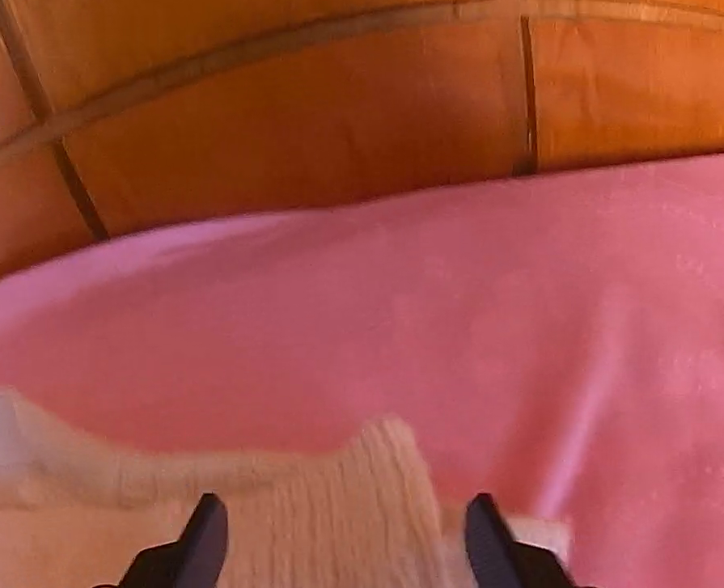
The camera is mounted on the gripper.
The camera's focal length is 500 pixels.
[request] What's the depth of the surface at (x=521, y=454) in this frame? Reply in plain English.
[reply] By my estimate, the surface at (x=521, y=454) is 18.9 centimeters from the camera.
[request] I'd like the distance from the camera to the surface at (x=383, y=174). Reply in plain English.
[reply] The surface at (x=383, y=174) appears at a camera distance of 44.4 centimeters.
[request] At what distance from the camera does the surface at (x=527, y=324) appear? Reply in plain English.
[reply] The range from the camera to the surface at (x=527, y=324) is 24.8 centimeters.
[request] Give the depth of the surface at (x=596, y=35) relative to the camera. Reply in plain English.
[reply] The depth of the surface at (x=596, y=35) is 37.9 centimeters.
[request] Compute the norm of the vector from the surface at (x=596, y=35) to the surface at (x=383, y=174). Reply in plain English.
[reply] The straight-line distance between the surface at (x=596, y=35) and the surface at (x=383, y=174) is 24.5 centimeters.
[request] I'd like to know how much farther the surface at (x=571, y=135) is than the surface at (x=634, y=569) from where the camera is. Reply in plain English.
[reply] Seen from the camera, the surface at (x=571, y=135) lies further off than the surface at (x=634, y=569) by about 29.5 centimeters.
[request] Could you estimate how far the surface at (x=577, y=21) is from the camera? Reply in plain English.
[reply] The z-distance from the camera to the surface at (x=577, y=21) is 37.2 centimeters.
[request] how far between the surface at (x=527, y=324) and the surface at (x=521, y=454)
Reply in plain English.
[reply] Straight-line distance, the surface at (x=527, y=324) to the surface at (x=521, y=454): 7.9 centimeters.
